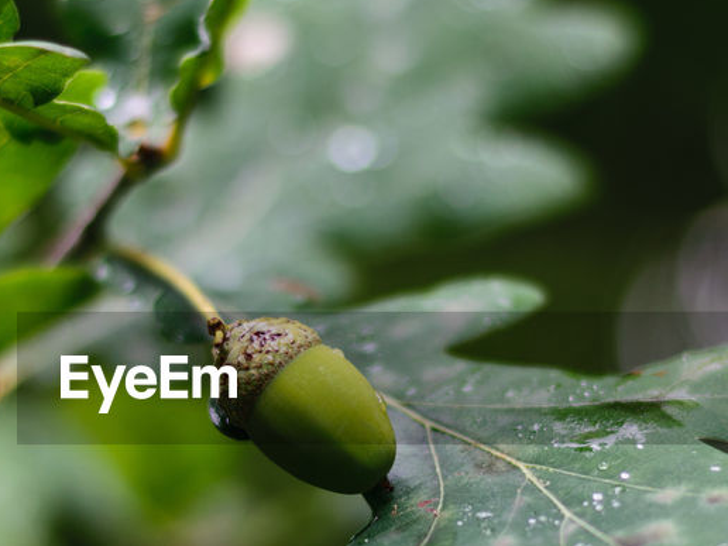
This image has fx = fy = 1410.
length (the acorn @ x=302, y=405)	0.024 metres.
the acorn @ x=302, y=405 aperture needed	0.013 metres.
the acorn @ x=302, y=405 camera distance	0.149 metres.
